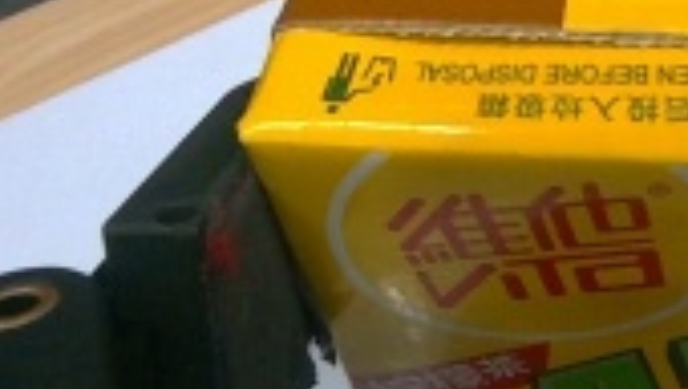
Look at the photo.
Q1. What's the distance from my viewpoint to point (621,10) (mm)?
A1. Roughly 73 mm from the viewpoint.

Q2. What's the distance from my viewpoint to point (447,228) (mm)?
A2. Roughly 77 mm from the viewpoint.

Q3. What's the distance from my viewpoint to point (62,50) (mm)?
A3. Roughly 407 mm from the viewpoint.

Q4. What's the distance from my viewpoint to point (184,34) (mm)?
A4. Roughly 400 mm from the viewpoint.

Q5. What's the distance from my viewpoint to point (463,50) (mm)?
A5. Roughly 74 mm from the viewpoint.

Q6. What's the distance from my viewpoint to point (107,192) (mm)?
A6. Roughly 333 mm from the viewpoint.

